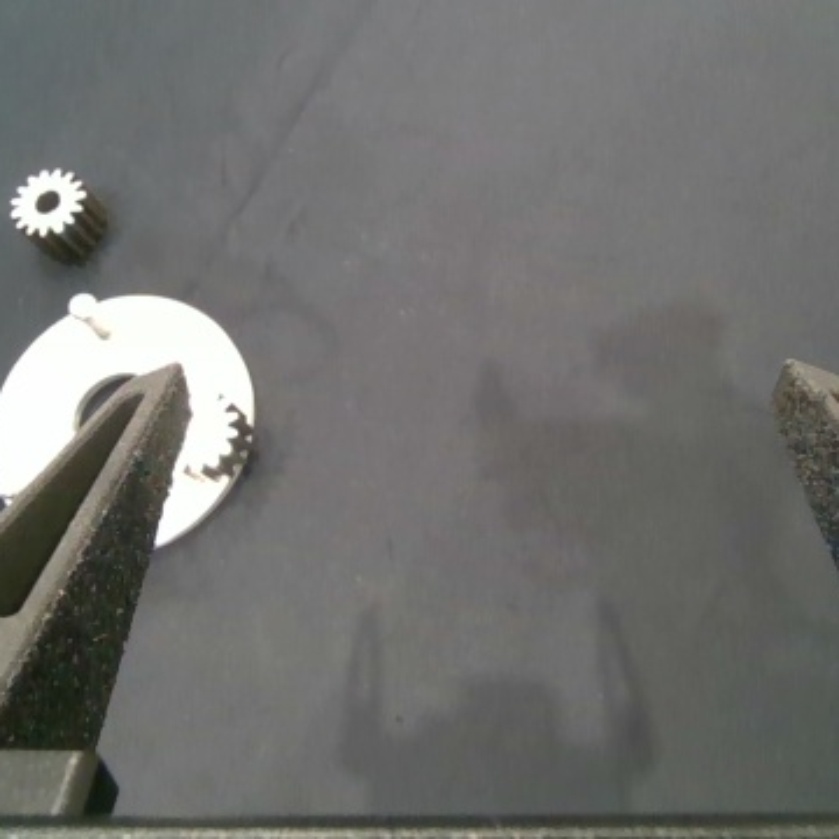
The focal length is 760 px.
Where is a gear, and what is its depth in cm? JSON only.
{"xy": [61, 220], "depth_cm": 41.2}
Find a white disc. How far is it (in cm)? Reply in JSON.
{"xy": [159, 334], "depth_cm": 40.0}
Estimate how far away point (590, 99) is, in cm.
42.6
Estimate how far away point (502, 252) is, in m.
0.402
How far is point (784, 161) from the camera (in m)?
0.401
